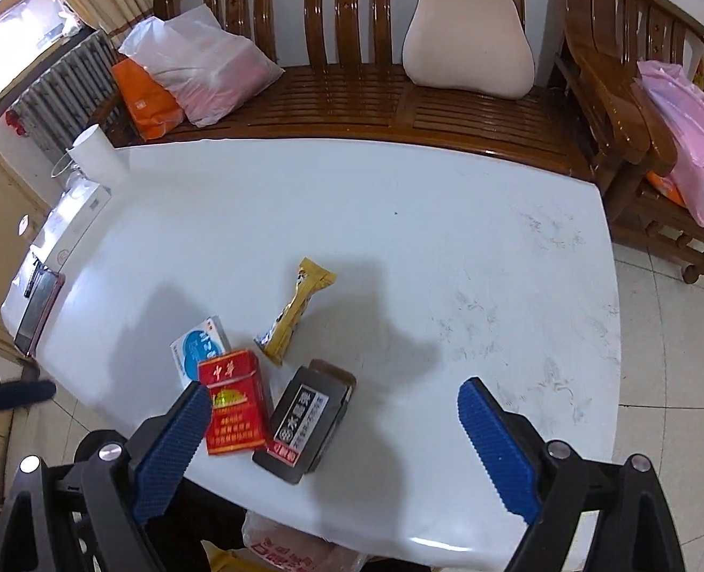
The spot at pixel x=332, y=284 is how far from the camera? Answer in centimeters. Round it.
35
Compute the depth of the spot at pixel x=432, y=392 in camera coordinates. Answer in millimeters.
285
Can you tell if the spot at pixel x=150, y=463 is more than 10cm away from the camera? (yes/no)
No
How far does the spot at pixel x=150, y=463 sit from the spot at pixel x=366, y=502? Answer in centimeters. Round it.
24
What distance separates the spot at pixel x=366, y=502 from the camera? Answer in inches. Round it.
10
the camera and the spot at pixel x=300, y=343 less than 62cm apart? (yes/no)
Yes
